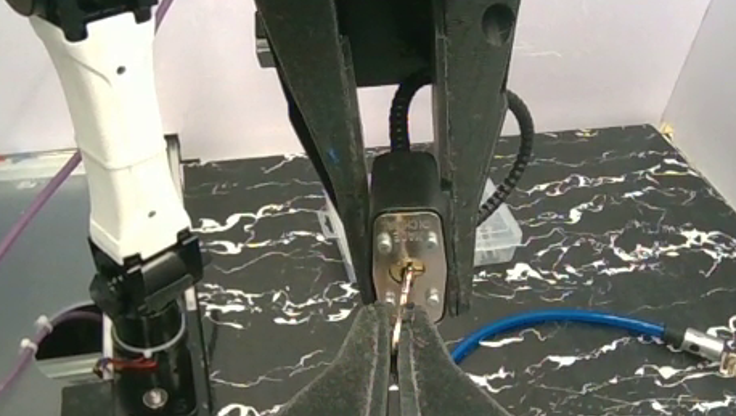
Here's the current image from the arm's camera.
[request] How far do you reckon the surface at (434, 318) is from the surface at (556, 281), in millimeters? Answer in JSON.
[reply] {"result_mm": 648}
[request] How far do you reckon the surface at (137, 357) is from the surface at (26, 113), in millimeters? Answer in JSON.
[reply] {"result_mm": 377}
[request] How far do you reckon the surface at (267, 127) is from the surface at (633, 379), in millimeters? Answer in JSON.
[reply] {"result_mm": 541}
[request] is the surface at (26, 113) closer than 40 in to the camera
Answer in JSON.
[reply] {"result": true}
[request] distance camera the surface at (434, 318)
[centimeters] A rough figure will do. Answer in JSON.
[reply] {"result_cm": 17}
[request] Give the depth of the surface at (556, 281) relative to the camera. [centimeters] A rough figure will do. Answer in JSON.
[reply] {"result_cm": 78}
